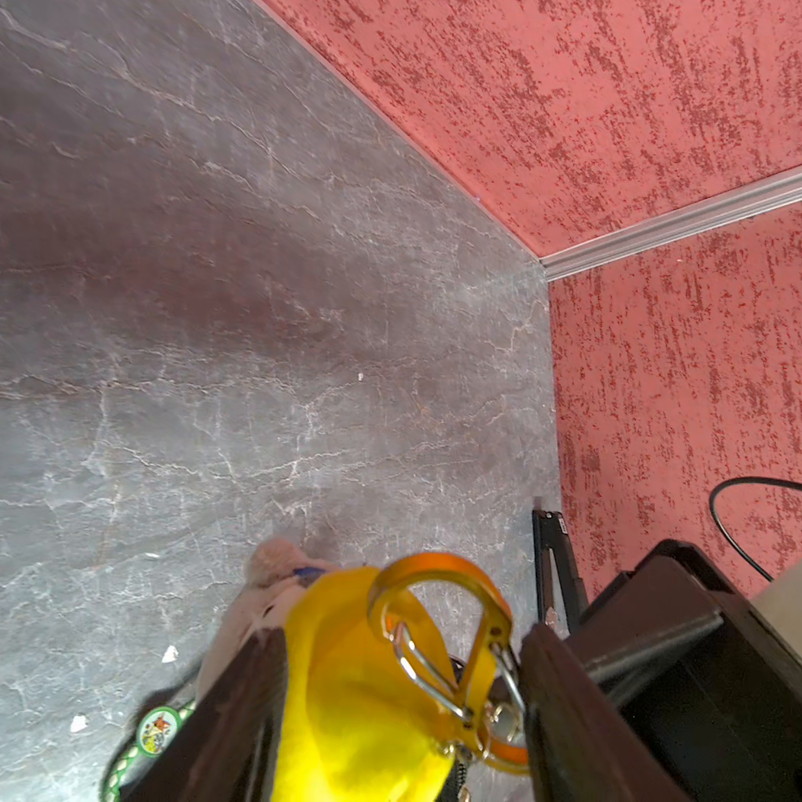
gap fingertips the orange S-shaped clip: 3.5cm
